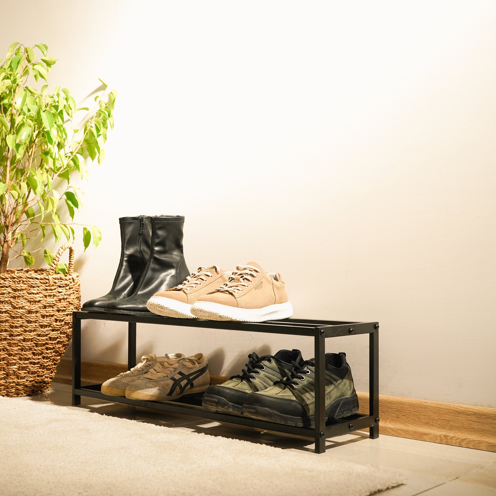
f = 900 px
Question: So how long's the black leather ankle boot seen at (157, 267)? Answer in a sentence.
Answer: The actual length of the black leather ankle boot seen at (157, 267) is close to 0.28m.

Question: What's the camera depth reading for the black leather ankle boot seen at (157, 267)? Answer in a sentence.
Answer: From where the picture was taken, the black leather ankle boot seen at (157, 267) is about 2.26m away.

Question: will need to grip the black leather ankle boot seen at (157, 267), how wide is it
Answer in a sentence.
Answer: The estimated width of the black leather ankle boot seen at (157, 267) is 0.10m.

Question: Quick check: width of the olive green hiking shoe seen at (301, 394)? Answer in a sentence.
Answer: To fit around the olive green hiking shoe seen at (301, 394), the fingers should spread 0.13m.

